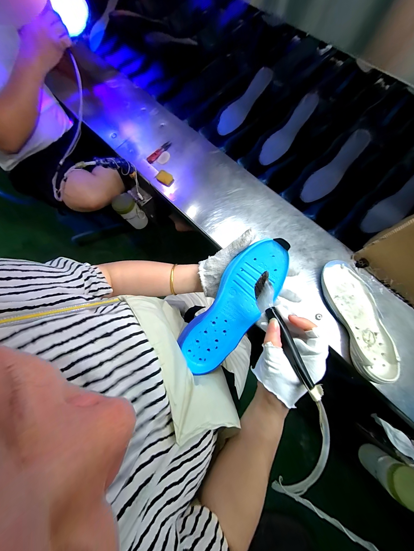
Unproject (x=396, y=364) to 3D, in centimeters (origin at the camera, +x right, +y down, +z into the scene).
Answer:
(41.9, 19.6, 44.0)

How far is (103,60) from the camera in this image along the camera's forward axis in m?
0.83

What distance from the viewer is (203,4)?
0.88 metres

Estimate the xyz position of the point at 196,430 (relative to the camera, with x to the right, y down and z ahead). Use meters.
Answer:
(-0.012, 0.171, 0.220)

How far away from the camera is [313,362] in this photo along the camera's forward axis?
234mm

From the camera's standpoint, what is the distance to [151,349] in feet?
0.73

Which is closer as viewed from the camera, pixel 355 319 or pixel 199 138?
pixel 355 319

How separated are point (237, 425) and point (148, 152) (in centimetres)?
79.7

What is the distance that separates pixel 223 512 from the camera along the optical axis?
9.65 inches

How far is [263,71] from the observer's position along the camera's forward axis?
2.175 feet

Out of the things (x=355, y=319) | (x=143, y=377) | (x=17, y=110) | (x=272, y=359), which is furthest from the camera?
(x=17, y=110)

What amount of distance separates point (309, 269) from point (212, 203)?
34.4cm

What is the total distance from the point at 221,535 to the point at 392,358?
46.6 centimetres

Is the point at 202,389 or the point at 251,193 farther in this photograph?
the point at 251,193

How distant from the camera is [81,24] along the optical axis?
0.61 metres

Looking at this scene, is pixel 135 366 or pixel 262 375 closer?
pixel 135 366

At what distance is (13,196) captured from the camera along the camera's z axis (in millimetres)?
955

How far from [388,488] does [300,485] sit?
458 mm

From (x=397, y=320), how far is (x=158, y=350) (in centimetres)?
58.1

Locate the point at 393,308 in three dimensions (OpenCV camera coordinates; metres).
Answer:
(0.464, 0.082, 0.496)

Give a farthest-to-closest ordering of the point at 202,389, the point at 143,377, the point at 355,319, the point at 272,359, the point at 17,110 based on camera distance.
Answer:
the point at 17,110 > the point at 355,319 > the point at 202,389 > the point at 272,359 > the point at 143,377

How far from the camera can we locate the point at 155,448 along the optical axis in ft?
0.66

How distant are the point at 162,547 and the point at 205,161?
79.7 centimetres
